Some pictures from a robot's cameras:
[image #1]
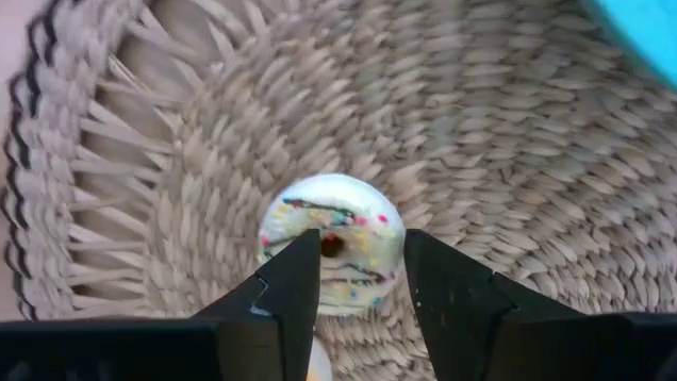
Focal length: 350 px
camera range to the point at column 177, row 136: 125 mm
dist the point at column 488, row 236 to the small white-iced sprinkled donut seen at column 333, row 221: 58 mm
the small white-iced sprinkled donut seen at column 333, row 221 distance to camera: 106 mm
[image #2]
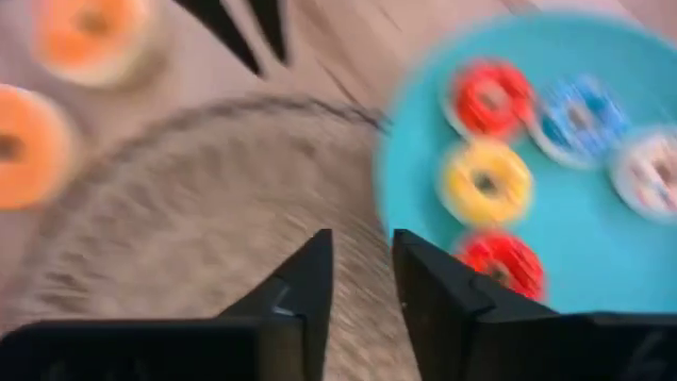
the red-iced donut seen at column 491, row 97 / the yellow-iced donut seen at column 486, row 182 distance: 48 mm
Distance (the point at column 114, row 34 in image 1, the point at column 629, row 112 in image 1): 175 mm
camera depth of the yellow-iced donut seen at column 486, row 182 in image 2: 188 mm
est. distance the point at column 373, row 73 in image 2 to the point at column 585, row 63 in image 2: 125 mm
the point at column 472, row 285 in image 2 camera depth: 69 mm
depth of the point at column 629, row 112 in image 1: 111 mm
